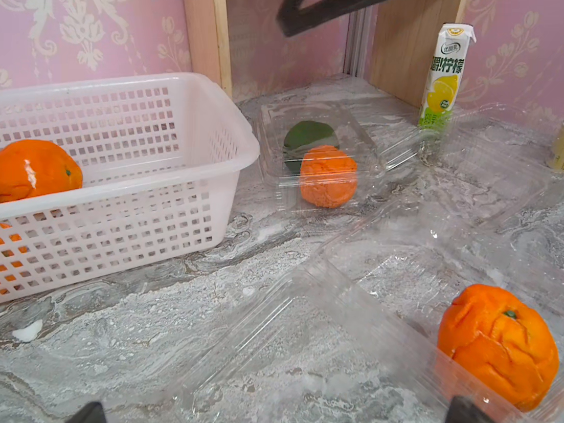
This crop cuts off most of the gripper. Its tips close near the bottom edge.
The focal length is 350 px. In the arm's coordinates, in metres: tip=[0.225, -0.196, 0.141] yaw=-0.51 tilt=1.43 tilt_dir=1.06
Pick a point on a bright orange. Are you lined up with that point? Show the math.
Bright orange: at (494, 334)
Spot straight below the gripper: below the image
Error right in the image ~ 0.127 m
Error up in the image ~ 0.079 m
Image right, in the arm's axes = (cos(yaw), sin(yaw)) = (cos(-0.51), sin(-0.51)) = (0.873, -0.488)
Image up, in the arm's axes = (-sin(yaw), cos(yaw)) = (0.488, 0.873)
Move = error right * image right + error up * image up = 0.127 * (0.873, -0.488) + 0.079 * (0.488, 0.873) = (0.149, 0.007) m
Target = tip + move = (0.225, -0.196) + (0.149, 0.007) = (0.374, -0.189) m
Distance to move = sqrt(0.149**2 + 0.007**2) = 0.149 m
Lined up (within 0.02 m)? 0.149 >= 0.02, so no
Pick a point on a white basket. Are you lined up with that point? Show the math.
White basket: at (157, 136)
Spot straight below the gripper: below the image
Error right in the image ~ -0.164 m
Error up in the image ~ 0.396 m
Image right, in the arm's axes = (cos(yaw), sin(yaw)) = (cos(-0.51), sin(-0.51)) = (0.873, -0.488)
Image up, in the arm's axes = (-sin(yaw), cos(yaw)) = (0.488, 0.873)
Move = error right * image right + error up * image up = -0.164 * (0.873, -0.488) + 0.396 * (0.488, 0.873) = (0.050, 0.426) m
Target = tip + move = (0.225, -0.196) + (0.050, 0.426) = (0.275, 0.230) m
Distance to move = sqrt(0.050**2 + 0.426**2) = 0.429 m
Lined up (within 0.02 m)? 0.429 >= 0.02, so no
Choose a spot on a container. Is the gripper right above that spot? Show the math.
Container: at (412, 255)
Spot straight below the gripper: below the image
Error right in the image ~ 0.136 m
Error up in the image ~ 0.214 m
Image right, in the arm's axes = (cos(yaw), sin(yaw)) = (cos(-0.51), sin(-0.51)) = (0.873, -0.488)
Image up, in the arm's axes = (-sin(yaw), cos(yaw)) = (0.488, 0.873)
Move = error right * image right + error up * image up = 0.136 * (0.873, -0.488) + 0.214 * (0.488, 0.873) = (0.223, 0.120) m
Target = tip + move = (0.225, -0.196) + (0.223, 0.120) = (0.448, -0.076) m
Distance to move = sqrt(0.223**2 + 0.120**2) = 0.253 m
Lined up (within 0.02 m)? 0.253 >= 0.02, so no
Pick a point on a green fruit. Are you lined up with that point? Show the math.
Green fruit: at (310, 134)
Spot straight below the gripper: below the image
Error right in the image ~ 0.041 m
Error up in the image ~ 0.362 m
Image right, in the arm's axes = (cos(yaw), sin(yaw)) = (cos(-0.51), sin(-0.51)) = (0.873, -0.488)
Image up, in the arm's axes = (-sin(yaw), cos(yaw)) = (0.488, 0.873)
Move = error right * image right + error up * image up = 0.041 * (0.873, -0.488) + 0.362 * (0.488, 0.873) = (0.212, 0.296) m
Target = tip + move = (0.225, -0.196) + (0.212, 0.296) = (0.437, 0.100) m
Distance to move = sqrt(0.212**2 + 0.296**2) = 0.364 m
Lined up (within 0.02 m)? 0.364 >= 0.02, so no
